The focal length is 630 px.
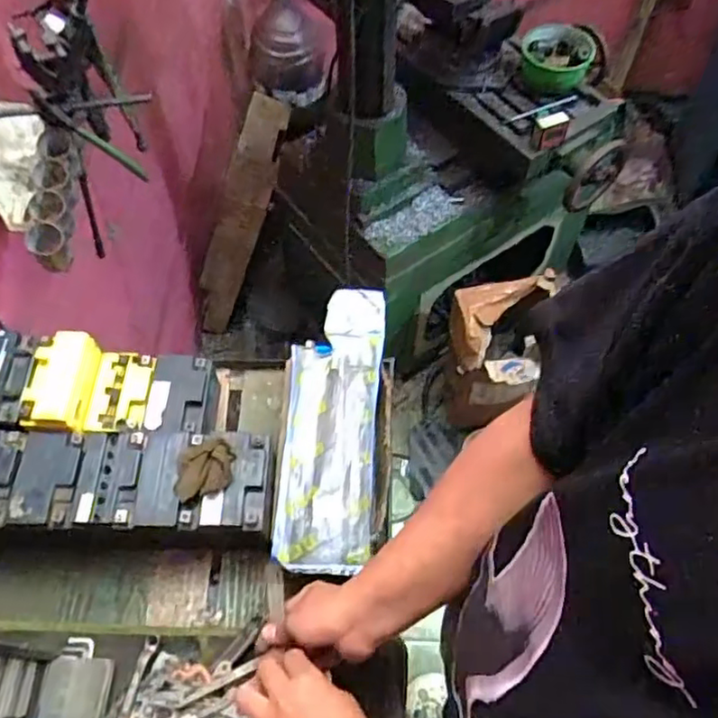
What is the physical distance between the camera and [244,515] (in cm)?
68.4

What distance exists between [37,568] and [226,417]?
283 millimetres

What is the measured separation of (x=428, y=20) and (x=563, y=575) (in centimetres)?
113.1

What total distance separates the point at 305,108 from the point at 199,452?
1.605 metres

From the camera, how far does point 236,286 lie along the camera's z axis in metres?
1.592

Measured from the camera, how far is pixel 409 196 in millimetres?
1254

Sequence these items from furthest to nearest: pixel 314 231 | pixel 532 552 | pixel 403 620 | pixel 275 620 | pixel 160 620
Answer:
pixel 314 231
pixel 160 620
pixel 275 620
pixel 403 620
pixel 532 552

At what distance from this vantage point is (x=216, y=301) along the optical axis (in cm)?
160.0

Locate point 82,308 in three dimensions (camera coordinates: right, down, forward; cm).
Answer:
(-61.9, -11.2, 141.3)

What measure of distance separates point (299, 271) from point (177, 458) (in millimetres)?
890

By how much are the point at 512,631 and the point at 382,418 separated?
396mm

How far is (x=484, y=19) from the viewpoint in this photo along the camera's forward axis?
1.087 meters

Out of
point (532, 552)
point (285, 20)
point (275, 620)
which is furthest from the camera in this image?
point (285, 20)

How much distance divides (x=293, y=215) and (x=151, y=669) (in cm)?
100.3

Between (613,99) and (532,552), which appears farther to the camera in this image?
(613,99)

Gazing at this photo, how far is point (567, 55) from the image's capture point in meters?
1.132

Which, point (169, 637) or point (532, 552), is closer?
point (532, 552)

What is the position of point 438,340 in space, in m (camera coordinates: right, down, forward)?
(0.211, -0.049, 1.664)

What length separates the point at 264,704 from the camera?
0.546m

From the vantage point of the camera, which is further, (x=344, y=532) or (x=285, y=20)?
(x=285, y=20)

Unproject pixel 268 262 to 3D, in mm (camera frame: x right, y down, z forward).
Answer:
(-222, -235, 1543)

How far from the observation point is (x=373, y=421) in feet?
2.477

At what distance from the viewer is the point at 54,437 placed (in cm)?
71.7
